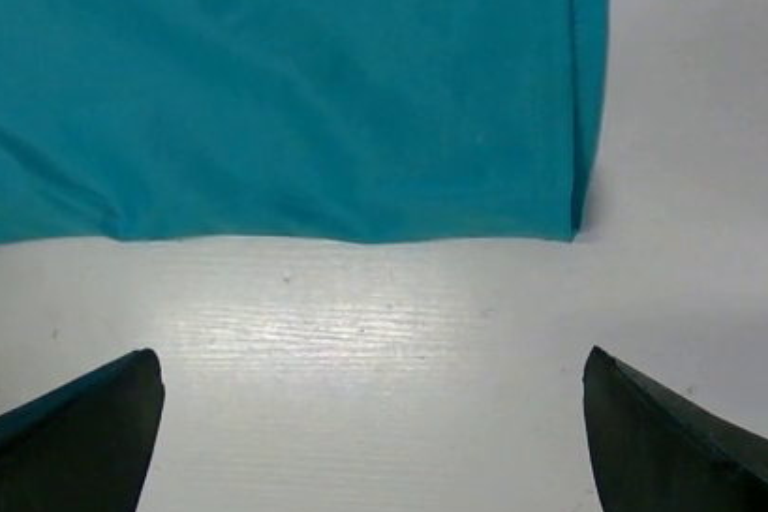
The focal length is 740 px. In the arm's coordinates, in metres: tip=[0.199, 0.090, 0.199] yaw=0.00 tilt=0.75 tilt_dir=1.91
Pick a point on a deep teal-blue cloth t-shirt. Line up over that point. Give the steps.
Deep teal-blue cloth t-shirt: pixel (51, 32)
Spot straight below the gripper: (515, 245)
Offset right in the picture ≈ -0.235 m
Offset up in the picture ≈ 0.100 m
Picture right, in the arm's axes = (cos(yaw), sin(yaw)) = (cos(0.00), sin(0.00)) = (1.000, 0.000)
Picture up, in the arm's axes = (-sin(yaw), cos(yaw)) = (0.000, 1.000)
Move = offset right × picture right + offset up × picture up = -0.235 × (1.000, 0.000) + 0.100 × (0.000, 1.000) = (-0.235, 0.100) m
Target = tip + move = (0.199, 0.090) + (-0.235, 0.100) = (-0.036, 0.190) m
Length of the move = √((-0.235)² + 0.100²) = 0.255 m
Lined up to begin with (within 0.02 m)? 0.255 ≥ 0.02, so no
